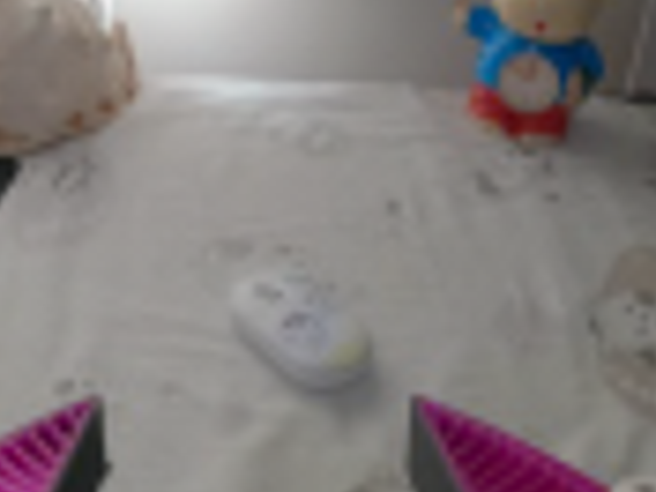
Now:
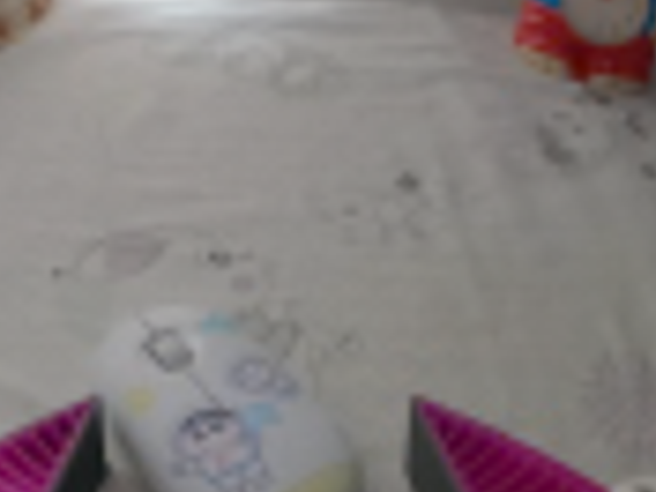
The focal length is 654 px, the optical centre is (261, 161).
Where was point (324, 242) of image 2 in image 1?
[343, 241]
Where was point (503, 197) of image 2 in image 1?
[450, 215]
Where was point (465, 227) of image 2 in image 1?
[426, 232]
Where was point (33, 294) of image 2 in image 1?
[181, 272]
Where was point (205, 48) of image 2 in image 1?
[255, 122]
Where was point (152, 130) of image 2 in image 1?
[232, 178]
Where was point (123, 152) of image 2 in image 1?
[216, 192]
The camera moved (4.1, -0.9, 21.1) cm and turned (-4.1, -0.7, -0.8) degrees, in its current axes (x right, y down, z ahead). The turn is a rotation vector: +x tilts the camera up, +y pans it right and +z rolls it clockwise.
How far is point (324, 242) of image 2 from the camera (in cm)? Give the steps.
In image 1: (343, 241)
Lens distortion: small
Without the rotation = (343, 241) rotated by (4.1, 0.7, 0.8) degrees = (350, 195)
Shift in y = 195 - 242 = -47 px
Pixels from centre = 195 - 161 = 34 px
Depth = (focal length × move down - pixels from centre × move ahead) / shift = (654 × (-0.9) - 34 × 21.1) / (-47) = (-588.6 - 717.4) / (-47) = -1306 / (-47) = 27.8 cm
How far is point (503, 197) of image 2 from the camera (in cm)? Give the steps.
In image 1: (450, 215)
Lens distortion: too large to triangulate
Depth ≈ 31.8 cm
